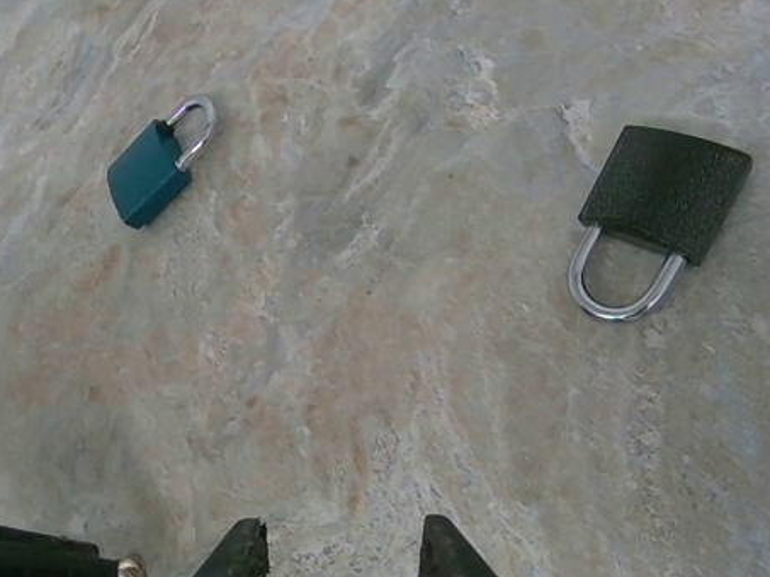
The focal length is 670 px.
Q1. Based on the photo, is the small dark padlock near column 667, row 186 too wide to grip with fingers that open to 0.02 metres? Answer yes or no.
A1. yes

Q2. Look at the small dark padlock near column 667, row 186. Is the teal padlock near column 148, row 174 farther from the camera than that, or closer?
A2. farther

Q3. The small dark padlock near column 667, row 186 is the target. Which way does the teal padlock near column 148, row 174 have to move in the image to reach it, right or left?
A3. right

